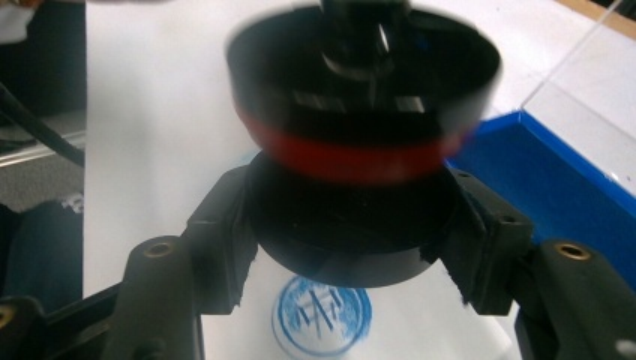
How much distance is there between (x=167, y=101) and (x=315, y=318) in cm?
18.9

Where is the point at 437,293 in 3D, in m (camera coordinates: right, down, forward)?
(0.058, 0.055, 0.157)

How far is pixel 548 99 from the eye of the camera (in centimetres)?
25.9

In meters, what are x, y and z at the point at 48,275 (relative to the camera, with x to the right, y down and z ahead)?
(-0.174, 0.062, 0.210)

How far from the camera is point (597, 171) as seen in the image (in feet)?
0.613

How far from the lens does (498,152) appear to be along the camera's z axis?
0.653 ft

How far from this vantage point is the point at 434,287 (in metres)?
0.159

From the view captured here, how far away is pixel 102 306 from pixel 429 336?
130 millimetres

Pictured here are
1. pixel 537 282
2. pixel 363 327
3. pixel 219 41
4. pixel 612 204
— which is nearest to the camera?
pixel 537 282

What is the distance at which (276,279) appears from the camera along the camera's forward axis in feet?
0.520

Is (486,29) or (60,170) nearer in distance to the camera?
(486,29)

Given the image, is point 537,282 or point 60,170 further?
point 60,170

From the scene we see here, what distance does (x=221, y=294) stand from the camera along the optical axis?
0.238ft

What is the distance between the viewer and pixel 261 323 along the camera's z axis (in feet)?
0.478

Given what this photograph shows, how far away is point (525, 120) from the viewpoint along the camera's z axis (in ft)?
0.706

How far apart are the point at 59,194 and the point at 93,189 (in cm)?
107.6

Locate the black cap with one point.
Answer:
[353, 231]

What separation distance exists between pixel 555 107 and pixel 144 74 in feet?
1.071
